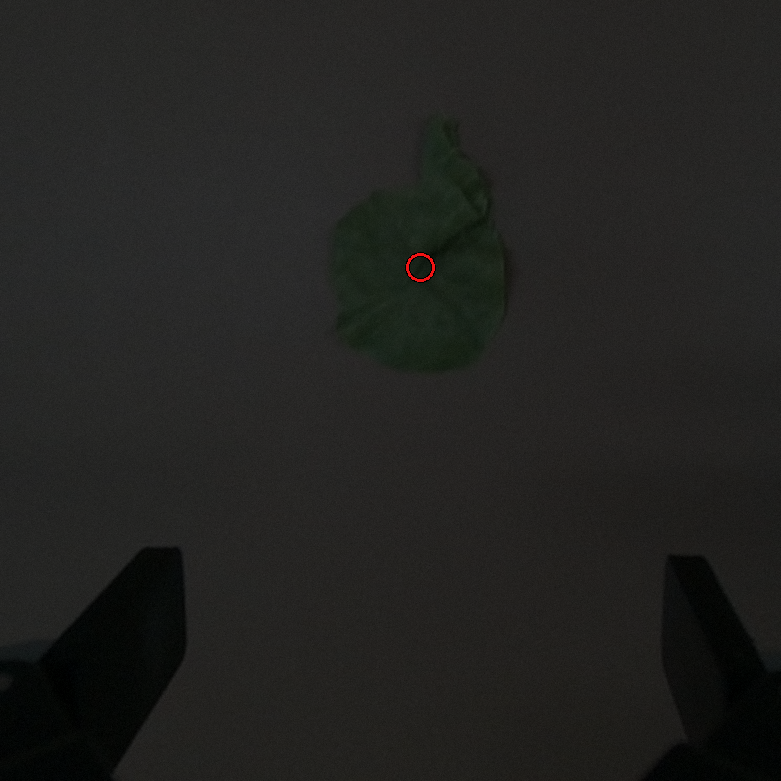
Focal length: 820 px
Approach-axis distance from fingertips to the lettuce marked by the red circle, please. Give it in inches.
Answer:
approximately 12.3 inches
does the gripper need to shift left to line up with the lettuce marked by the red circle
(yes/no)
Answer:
yes
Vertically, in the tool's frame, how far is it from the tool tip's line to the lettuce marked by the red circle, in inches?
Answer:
up by 1.8 inches
